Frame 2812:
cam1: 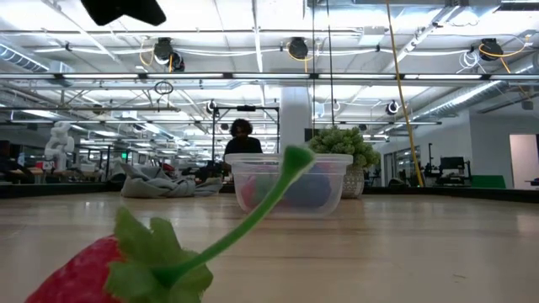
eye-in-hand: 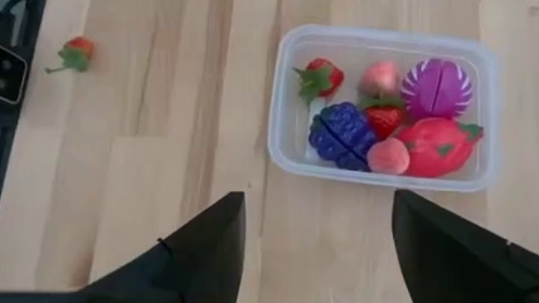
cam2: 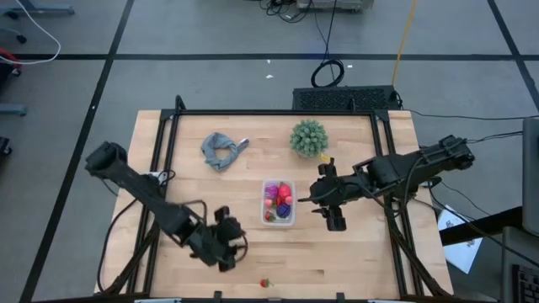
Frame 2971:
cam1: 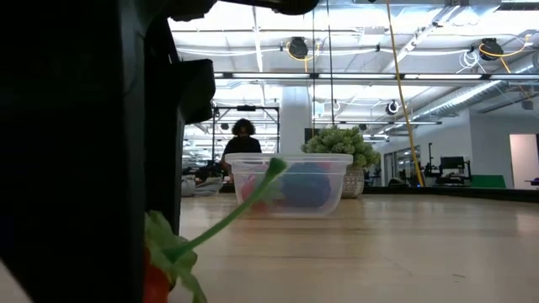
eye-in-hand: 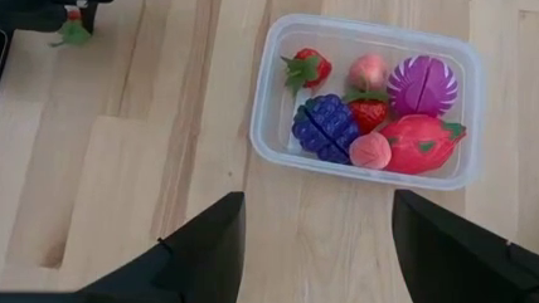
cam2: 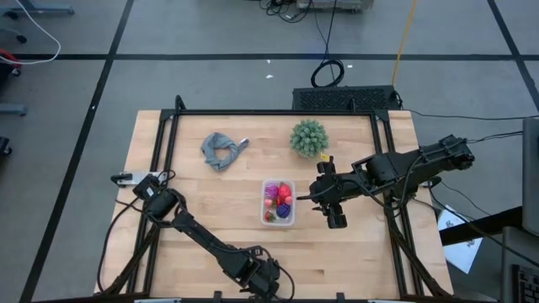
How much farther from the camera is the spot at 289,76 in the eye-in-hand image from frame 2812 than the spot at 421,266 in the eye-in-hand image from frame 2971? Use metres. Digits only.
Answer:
0.241
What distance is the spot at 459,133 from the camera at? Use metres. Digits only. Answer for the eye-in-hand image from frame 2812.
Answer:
0.302
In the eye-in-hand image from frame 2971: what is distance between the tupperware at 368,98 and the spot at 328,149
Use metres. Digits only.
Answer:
0.057
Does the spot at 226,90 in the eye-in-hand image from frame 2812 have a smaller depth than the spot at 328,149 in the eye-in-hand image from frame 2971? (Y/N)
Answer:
N
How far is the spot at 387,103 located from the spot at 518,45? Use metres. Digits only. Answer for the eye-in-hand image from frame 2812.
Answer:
0.150
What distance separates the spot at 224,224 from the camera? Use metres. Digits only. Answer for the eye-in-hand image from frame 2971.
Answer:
0.083
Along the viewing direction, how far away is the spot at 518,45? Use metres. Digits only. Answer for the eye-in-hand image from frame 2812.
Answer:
0.367
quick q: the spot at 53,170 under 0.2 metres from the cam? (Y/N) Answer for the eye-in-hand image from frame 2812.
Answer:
N
